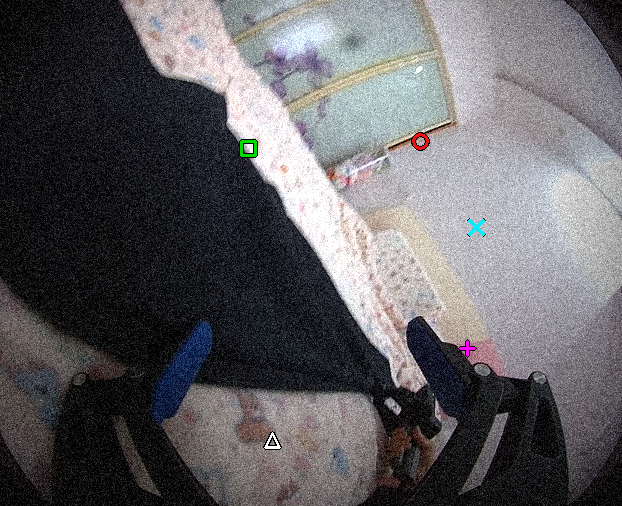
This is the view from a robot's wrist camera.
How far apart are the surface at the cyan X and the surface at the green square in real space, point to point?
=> 1.75 meters
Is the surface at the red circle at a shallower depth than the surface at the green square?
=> No
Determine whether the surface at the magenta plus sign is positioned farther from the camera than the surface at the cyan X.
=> No
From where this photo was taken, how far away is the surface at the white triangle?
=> 0.12 meters
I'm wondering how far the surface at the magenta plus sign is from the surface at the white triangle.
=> 1.32 meters
